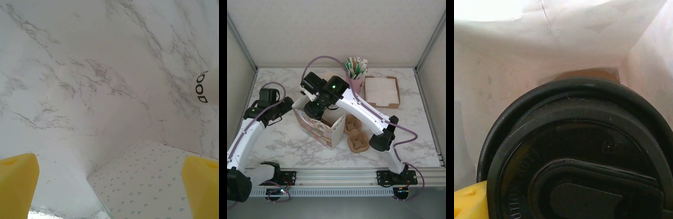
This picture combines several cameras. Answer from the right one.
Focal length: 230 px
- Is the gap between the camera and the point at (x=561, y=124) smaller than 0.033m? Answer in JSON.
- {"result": false}
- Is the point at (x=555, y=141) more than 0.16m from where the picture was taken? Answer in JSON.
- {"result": false}
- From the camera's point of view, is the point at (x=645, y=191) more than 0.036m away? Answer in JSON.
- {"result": true}
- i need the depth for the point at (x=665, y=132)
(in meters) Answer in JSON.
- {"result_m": 0.083}
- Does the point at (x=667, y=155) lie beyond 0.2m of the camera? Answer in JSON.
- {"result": false}
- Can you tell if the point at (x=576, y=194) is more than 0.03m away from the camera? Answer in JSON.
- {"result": true}
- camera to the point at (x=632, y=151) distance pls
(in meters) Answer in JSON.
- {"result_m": 0.073}
